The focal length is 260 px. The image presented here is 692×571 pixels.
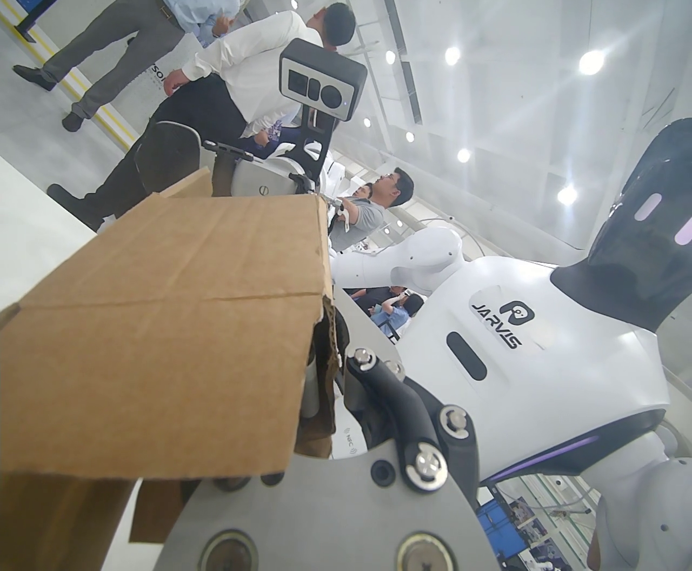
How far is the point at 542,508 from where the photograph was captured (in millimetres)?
4228

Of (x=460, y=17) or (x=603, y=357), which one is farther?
(x=460, y=17)

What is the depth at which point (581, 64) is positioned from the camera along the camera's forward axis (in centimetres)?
262.5

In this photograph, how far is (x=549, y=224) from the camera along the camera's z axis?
409.0 centimetres

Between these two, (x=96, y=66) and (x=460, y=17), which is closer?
(x=96, y=66)

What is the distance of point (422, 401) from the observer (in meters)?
0.078

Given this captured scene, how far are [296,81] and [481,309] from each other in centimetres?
30.8

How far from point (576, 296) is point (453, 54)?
521.6cm

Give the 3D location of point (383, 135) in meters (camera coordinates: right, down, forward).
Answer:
(1.215, -3.609, 5.954)

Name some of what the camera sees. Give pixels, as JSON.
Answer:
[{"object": "carton wall", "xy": [162, 325]}]

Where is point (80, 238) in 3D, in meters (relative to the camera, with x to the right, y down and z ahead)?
(-0.469, -0.097, 0.456)

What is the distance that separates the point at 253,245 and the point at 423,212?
6.477 metres

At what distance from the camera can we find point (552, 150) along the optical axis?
11.332ft

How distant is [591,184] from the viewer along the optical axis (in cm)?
328.2

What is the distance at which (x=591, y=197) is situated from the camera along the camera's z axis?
337.2 centimetres

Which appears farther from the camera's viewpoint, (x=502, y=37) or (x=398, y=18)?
(x=398, y=18)

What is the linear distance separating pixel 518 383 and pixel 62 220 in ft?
2.433

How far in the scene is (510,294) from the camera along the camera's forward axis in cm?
31.3
